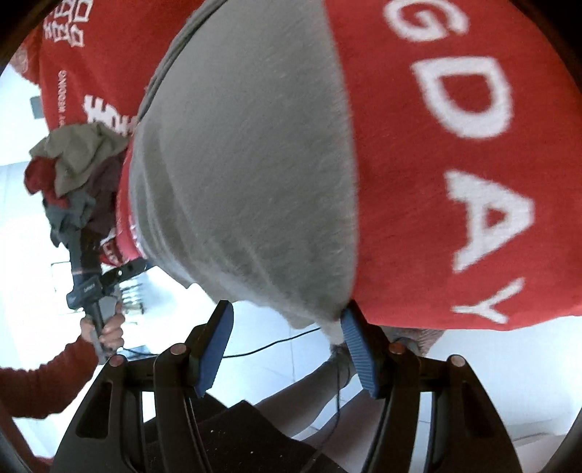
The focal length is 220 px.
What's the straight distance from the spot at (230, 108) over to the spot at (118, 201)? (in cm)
Straight line: 82.2 centimeters.

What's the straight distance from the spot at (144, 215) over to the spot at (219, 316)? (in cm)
Straight line: 20.9 centimeters.

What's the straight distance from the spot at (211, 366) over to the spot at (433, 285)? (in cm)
Straight line: 11.2 centimeters.

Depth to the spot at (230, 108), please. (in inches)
Roughly 4.1 inches.

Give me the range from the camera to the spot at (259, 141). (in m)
0.102 meters, roughly.

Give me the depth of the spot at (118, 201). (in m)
Close to 0.658 meters.

